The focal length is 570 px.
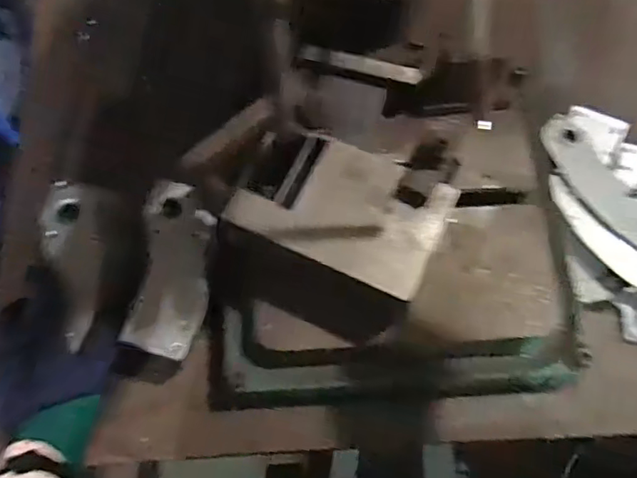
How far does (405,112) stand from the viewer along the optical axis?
61.6 cm

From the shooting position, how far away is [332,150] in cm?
52.9

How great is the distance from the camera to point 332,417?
0.598m

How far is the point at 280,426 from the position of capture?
60.0 centimetres

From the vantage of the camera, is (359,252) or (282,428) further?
(282,428)

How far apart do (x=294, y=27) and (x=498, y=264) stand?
31.2 cm

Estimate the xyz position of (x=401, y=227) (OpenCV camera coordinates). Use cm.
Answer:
(7.3, -1.0, 50.3)

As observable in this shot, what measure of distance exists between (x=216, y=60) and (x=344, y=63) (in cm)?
22.5

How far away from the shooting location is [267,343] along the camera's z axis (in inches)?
21.33

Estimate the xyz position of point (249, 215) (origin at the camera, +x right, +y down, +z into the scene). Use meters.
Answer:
(-0.061, -0.020, 0.502)

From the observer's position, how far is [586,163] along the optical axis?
653 millimetres

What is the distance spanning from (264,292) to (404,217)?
171 millimetres

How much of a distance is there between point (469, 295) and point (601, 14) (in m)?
0.514

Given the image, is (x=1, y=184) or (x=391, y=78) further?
(x=1, y=184)

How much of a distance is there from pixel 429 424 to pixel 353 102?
34.9 cm

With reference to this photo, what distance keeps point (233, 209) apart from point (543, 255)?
31.3 centimetres

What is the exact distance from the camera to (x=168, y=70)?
0.732m

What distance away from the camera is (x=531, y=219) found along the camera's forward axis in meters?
0.583

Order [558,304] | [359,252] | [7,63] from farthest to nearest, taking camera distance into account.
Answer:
[7,63]
[558,304]
[359,252]

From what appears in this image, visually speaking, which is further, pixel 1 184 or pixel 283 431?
pixel 1 184

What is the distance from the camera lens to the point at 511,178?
61.6cm

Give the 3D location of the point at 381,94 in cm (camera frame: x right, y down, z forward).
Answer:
(6.8, -15.5, 61.1)

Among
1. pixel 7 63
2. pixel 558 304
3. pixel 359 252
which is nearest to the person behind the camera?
pixel 359 252
